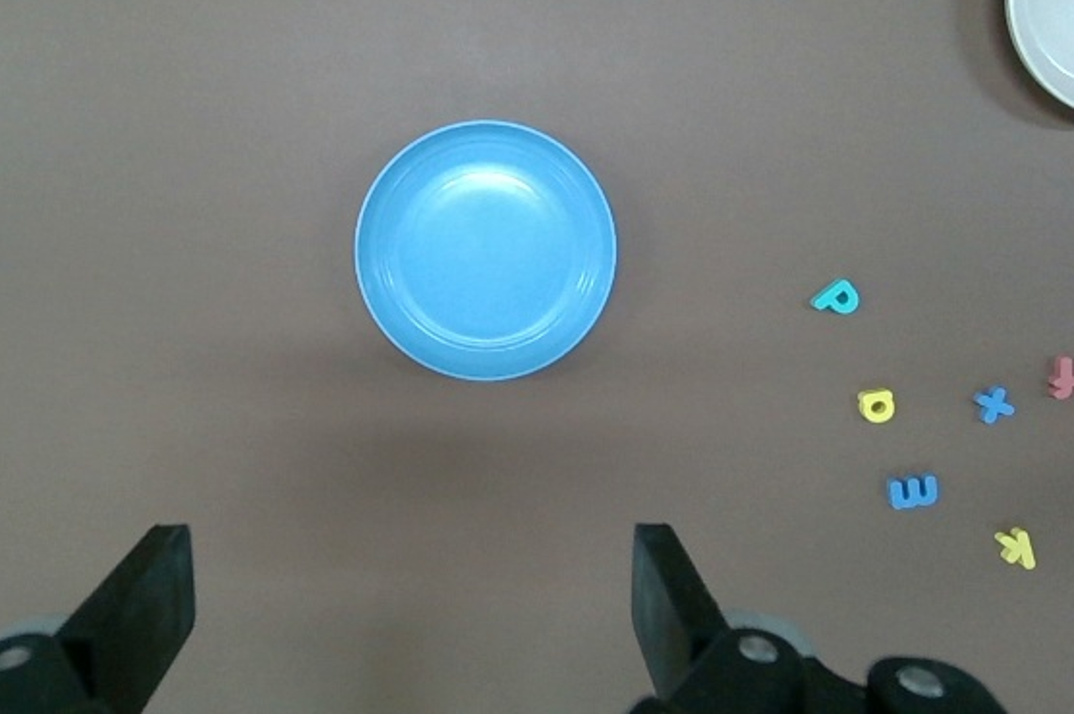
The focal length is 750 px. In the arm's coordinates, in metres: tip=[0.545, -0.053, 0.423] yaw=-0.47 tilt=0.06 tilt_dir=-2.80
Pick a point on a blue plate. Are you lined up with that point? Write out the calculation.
Blue plate: at (483, 246)
Spot straight below the gripper: (471, 268)
Gap right in the picture ≈ 0.010 m
Gap up in the picture ≈ 0.018 m
Picture right, in the arm's axes = (cos(yaw), sin(yaw)) = (cos(-0.47), sin(-0.47)) = (0.892, -0.453)
Picture up, in the arm's axes = (-sin(yaw), cos(yaw)) = (0.453, 0.892)
Move = gap right × picture right + gap up × picture up = 0.010 × (0.892, -0.453) + 0.018 × (0.453, 0.892) = (0.017, 0.012) m
New position = tip + move = (0.545, -0.053) + (0.017, 0.012) = (0.562, -0.041) m
Length of the move = √(0.017² + 0.012²) = 0.021 m
Lined up (within 0.02 m)? 0.021 ≥ 0.02, so no
